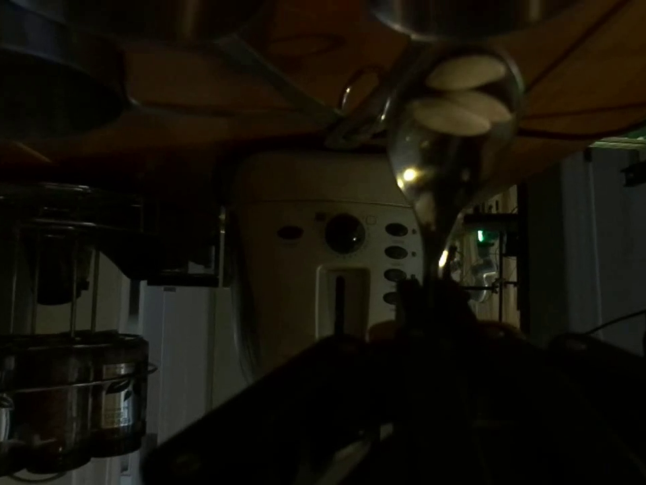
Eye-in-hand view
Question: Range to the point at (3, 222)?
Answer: 479 millimetres

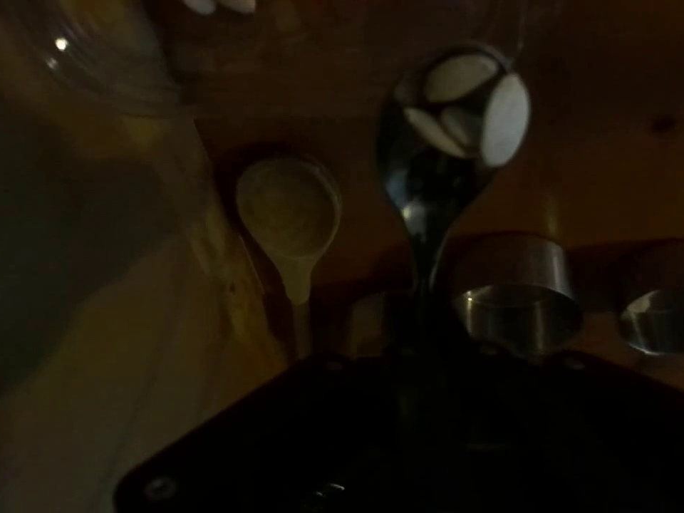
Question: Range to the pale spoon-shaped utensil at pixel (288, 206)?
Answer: 264 millimetres

